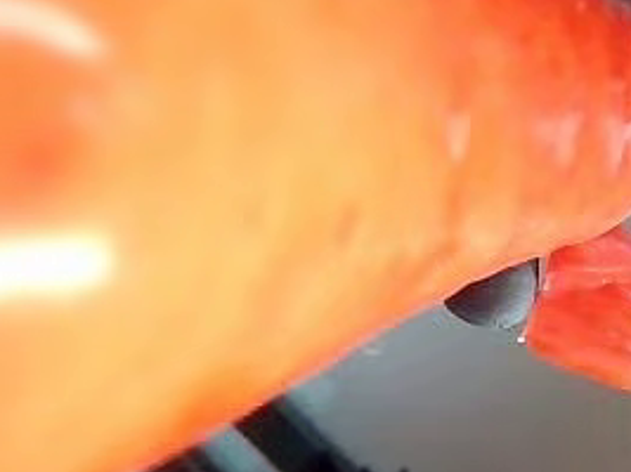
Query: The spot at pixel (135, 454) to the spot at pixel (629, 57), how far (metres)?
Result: Somewhere around 0.072 m.
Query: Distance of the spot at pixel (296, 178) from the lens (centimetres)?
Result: Somewhere near 4.8 cm.
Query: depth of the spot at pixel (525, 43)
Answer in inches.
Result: It's about 2.6 in away.
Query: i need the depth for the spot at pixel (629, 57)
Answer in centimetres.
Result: 8.6 cm.
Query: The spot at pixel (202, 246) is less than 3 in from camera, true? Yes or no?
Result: yes
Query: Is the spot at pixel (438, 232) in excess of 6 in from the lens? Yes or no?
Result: no
